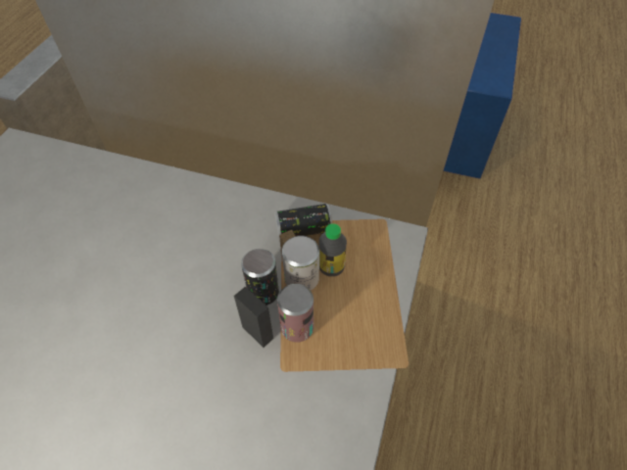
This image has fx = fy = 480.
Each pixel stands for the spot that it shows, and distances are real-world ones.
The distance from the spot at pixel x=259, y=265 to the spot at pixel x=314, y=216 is 207 millimetres.
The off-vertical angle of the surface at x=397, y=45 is 0°.
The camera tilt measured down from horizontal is 53°.
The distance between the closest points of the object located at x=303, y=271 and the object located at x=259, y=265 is 18 millimetres.
